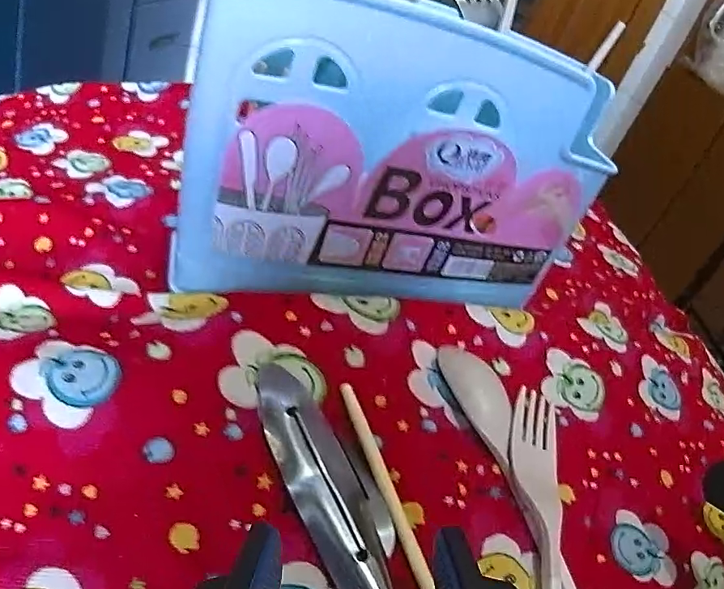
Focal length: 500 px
Prompt: At what distance from the camera does the point at (238, 296) appear? Answer in mm. Reply in plain English.
Response: 203mm, roughly.

Prompt: At what distance from the camera does the point at (190, 505) appear? Answer in mm. Reply in plain English.
Response: The depth is 138mm.

Prompt: Which one is closer to the lens, the point at (64, 310) or the point at (152, 18), in this image? Reply in plain English.
Response: The point at (64, 310), by the look of it.

Prompt: If I'm looking through this camera, how far away is the point at (160, 399)? Answer in mm. Reply in plain English.
Response: About 155mm.

Prompt: Give the depth of the point at (171, 323) relative to the camera. Answer in mm. Reply in plain English.
Response: 181mm or so.

Prompt: Let me know the depth of the point at (234, 360). Answer in mm. Reply in plain English.
Response: About 175mm.

Prompt: How far is the point at (171, 323) located from the point at (152, 18)? Answer in mm. Reply in plain English.
Response: That's roughly 1091mm.

